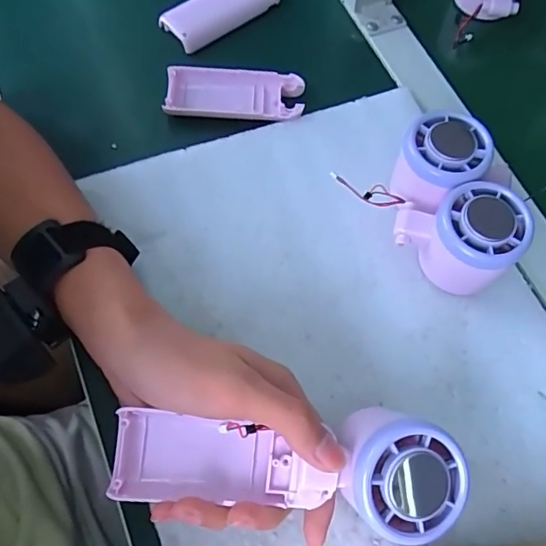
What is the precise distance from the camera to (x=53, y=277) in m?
0.274

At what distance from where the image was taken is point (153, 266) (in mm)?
331

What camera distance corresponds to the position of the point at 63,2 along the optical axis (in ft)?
3.012

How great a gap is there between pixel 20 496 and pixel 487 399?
0.340 metres

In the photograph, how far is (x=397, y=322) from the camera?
1.028 feet

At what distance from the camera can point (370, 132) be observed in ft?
1.151

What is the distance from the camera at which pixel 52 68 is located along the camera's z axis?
1.022 m

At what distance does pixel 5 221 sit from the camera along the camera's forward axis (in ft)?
0.985

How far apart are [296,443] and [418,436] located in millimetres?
57

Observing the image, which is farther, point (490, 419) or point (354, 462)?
point (490, 419)

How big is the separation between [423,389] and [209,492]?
0.465 ft

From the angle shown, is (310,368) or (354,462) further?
(310,368)

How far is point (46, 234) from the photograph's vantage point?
27.8 centimetres

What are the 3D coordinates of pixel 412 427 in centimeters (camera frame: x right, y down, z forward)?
(6.5, 7.2, 22.2)

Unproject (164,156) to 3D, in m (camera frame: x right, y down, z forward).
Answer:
(-0.079, -0.084, 0.366)

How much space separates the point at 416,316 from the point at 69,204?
226 millimetres

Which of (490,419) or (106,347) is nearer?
(106,347)

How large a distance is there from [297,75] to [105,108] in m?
0.802

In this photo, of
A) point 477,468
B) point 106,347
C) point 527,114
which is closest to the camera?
point 106,347

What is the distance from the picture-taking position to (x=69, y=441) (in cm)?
43.9

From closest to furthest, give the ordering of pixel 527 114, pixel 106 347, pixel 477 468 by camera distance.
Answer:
1. pixel 106 347
2. pixel 477 468
3. pixel 527 114

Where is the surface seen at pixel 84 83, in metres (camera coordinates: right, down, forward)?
(-0.381, -0.385, 1.038)

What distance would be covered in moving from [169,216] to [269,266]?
8.2 cm
